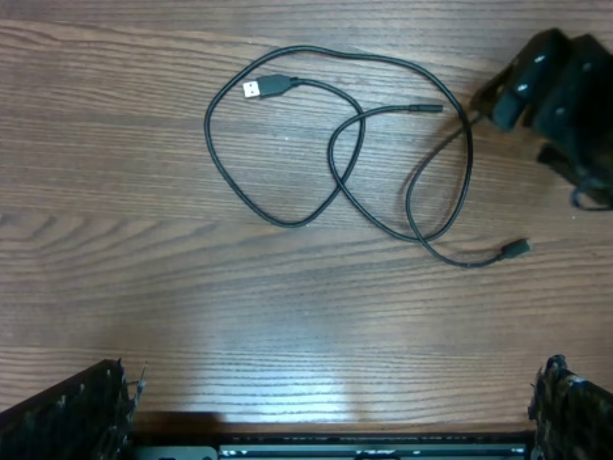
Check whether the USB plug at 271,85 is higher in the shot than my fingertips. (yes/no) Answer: Yes.
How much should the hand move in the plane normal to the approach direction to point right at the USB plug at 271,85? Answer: Left: 57 mm / up: 28 mm.
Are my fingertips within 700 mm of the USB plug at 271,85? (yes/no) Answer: Yes.
